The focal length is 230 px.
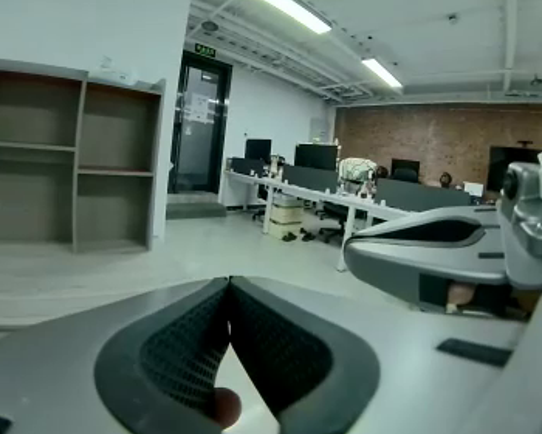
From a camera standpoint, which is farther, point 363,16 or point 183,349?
point 363,16

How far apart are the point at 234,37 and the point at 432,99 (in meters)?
3.96

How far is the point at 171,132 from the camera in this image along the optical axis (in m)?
0.80

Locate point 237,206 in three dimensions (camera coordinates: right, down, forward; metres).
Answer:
(-0.600, -0.175, 4.270)

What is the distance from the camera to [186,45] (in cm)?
264.5

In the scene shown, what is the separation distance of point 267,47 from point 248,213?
2.89 m

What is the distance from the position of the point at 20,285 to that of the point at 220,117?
12.724 feet

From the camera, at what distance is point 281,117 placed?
4449 mm

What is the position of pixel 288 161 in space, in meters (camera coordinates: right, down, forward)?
(0.397, -1.148, 4.904)

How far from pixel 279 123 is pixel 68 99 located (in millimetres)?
4319

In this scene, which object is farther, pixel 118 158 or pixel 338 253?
pixel 338 253

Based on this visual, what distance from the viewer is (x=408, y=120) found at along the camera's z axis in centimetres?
442.9

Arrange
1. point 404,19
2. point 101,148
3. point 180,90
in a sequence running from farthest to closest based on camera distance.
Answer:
1. point 180,90
2. point 404,19
3. point 101,148

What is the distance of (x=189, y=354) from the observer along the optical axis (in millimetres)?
84

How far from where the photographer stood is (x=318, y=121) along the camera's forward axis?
518.0 centimetres

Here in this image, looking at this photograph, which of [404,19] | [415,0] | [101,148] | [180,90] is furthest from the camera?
[180,90]

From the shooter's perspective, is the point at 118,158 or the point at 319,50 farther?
the point at 319,50

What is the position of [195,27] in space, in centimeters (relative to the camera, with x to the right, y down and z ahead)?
(-88.4, -241.2, 224.9)

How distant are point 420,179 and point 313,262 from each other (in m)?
3.34

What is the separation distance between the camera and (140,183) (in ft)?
2.58

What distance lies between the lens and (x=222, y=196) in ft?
13.16

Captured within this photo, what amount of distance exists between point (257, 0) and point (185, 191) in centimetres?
304.4

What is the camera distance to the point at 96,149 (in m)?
0.64
